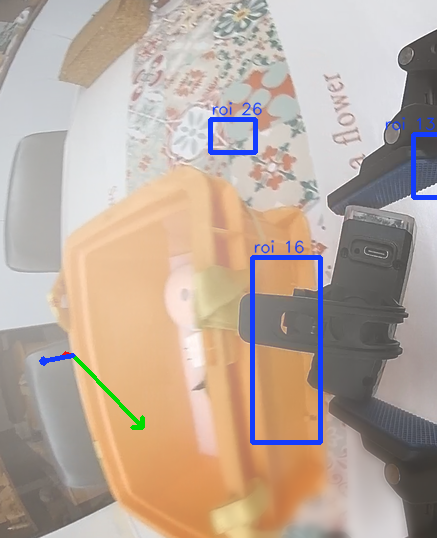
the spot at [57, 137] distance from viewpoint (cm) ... 66
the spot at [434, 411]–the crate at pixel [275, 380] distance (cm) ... 15
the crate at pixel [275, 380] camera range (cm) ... 20
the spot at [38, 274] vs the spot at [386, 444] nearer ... spot at [386, 444]
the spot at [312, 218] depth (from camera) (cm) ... 26
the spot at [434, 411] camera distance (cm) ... 18
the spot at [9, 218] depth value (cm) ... 60
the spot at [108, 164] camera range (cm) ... 50
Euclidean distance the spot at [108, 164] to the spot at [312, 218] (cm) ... 40
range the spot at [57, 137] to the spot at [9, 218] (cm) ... 24
